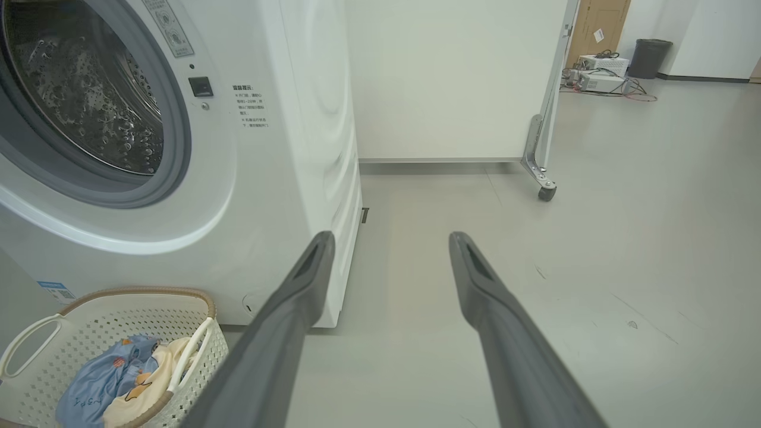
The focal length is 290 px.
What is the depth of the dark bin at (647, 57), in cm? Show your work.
Real span ~ 21.9 cm
Edge pixels: (634, 54), (662, 62)
Span in the image = sqrt((662 - 634)**2 + (62 - 54)**2) = 29 px
Depth = focal length * real span / span in the image = 290 * 21.9 / 29 = 219.0 cm
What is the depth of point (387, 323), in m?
0.598
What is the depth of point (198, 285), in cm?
49.4
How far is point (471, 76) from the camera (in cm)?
86.7
